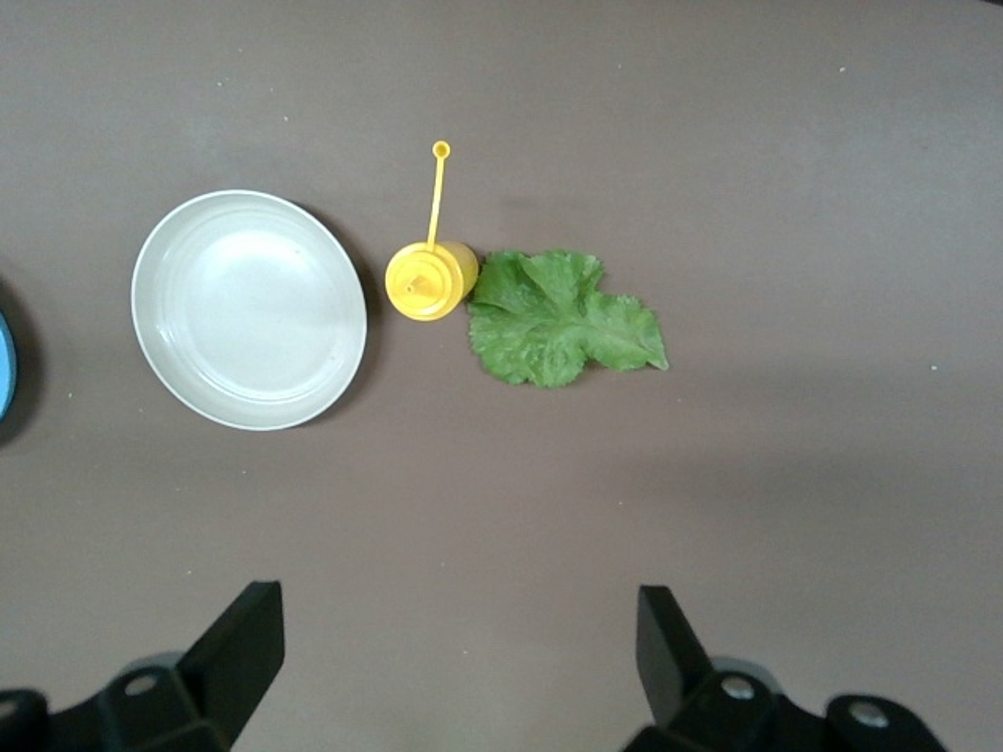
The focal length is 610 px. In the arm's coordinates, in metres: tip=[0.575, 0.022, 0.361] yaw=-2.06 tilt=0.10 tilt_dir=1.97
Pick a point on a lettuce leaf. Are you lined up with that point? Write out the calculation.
Lettuce leaf: at (541, 320)
Spot straight below the gripper: (515, 368)
Offset right in the image ~ 0.022 m
Offset up in the image ~ 0.040 m
Image right, in the arm's axes = (cos(yaw), sin(yaw)) = (cos(-2.06), sin(-2.06)) = (-0.470, -0.883)
Image up, in the arm's axes = (-sin(yaw), cos(yaw)) = (0.883, -0.470)
Move = offset right * image right + offset up * image up = 0.022 * (-0.470, -0.883) + 0.040 * (0.883, -0.470) = (0.025, -0.038) m
Goal = tip + move = (0.575, 0.022) + (0.025, -0.038) = (0.600, -0.016) m
Length of the move = sqrt(0.025**2 + (-0.038)**2) = 0.045 m
Lined up (within 0.02 m)? 0.045 >= 0.02, so no
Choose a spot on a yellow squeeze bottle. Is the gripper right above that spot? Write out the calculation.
Yellow squeeze bottle: at (433, 273)
Spot straight below the gripper: (515, 368)
Offset right in the image ~ -0.041 m
Offset up in the image ~ 0.082 m
Image right, in the arm's axes = (cos(yaw), sin(yaw)) = (cos(-2.06), sin(-2.06)) = (-0.470, -0.883)
Image up, in the arm's axes = (-sin(yaw), cos(yaw)) = (0.883, -0.470)
Move = offset right * image right + offset up * image up = -0.041 * (-0.470, -0.883) + 0.082 * (0.883, -0.470) = (0.092, -0.002) m
Goal = tip + move = (0.575, 0.022) + (0.092, -0.002) = (0.667, 0.020) m
Length of the move = sqrt(0.092**2 + (-0.002)**2) = 0.092 m
Lined up (within 0.02 m)? 0.092 >= 0.02, so no
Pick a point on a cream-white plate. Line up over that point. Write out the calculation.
Cream-white plate: at (248, 304)
Spot straight below the gripper: (515, 368)
Offset right in the image ~ -0.226 m
Offset up in the image ~ 0.055 m
Image right, in the arm's axes = (cos(yaw), sin(yaw)) = (cos(-2.06), sin(-2.06)) = (-0.470, -0.883)
Image up, in the arm's axes = (-sin(yaw), cos(yaw)) = (0.883, -0.470)
Move = offset right * image right + offset up * image up = -0.226 * (-0.470, -0.883) + 0.055 * (0.883, -0.470) = (0.155, 0.174) m
Goal = tip + move = (0.575, 0.022) + (0.155, 0.174) = (0.730, 0.196) m
Length of the move = sqrt(0.155**2 + 0.174**2) = 0.233 m
Lined up before the move (within 0.02 m)? 0.233 >= 0.02, so no
